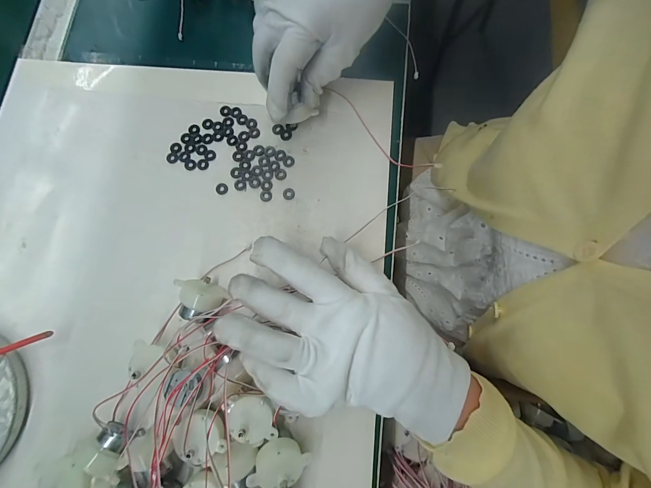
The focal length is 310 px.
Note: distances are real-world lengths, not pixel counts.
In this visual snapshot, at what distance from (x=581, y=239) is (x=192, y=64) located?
357 mm

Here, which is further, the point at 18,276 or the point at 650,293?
the point at 18,276

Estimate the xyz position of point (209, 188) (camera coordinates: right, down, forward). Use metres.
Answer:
(-0.106, -0.051, 0.280)

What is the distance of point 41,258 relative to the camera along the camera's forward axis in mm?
272

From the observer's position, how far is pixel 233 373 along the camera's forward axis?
219 mm

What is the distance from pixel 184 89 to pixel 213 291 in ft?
0.668

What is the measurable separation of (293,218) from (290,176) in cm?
3.9

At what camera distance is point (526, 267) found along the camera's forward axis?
0.715ft

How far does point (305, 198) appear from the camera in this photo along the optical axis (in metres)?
0.276

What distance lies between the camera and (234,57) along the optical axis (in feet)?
0.999

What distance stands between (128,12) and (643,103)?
0.435 m

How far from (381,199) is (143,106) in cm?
24.6

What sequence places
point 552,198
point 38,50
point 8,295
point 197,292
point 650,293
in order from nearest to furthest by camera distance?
point 650,293, point 552,198, point 197,292, point 8,295, point 38,50

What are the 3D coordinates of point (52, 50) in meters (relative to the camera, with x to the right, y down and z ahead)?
(-0.276, -0.196, 0.311)

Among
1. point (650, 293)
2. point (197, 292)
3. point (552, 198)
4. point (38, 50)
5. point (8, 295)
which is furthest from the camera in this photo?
point (38, 50)

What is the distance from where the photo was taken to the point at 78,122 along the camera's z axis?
295 millimetres

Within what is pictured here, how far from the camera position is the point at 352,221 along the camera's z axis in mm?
270

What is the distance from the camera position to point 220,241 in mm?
271

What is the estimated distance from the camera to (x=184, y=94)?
11.79 inches

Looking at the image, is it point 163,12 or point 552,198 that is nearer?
point 552,198

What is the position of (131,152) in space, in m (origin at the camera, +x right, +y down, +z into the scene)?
(-0.181, -0.085, 0.286)

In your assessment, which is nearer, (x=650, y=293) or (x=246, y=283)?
(x=650, y=293)

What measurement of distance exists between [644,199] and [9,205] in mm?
469
